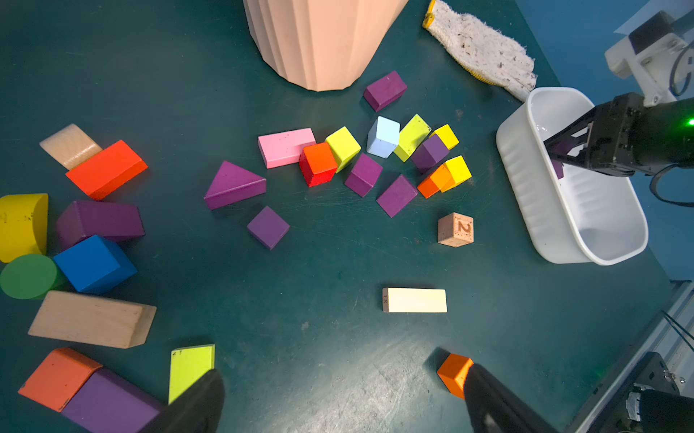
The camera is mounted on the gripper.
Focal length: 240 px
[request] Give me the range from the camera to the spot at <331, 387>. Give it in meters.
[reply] 0.237 m.
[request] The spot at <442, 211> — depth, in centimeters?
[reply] 32.5 cm.
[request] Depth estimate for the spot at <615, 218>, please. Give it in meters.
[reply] 0.375 m.
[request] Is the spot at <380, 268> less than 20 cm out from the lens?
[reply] No.
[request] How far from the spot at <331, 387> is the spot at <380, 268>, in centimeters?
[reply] 12.3 cm.
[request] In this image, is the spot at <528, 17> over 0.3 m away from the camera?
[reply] Yes.
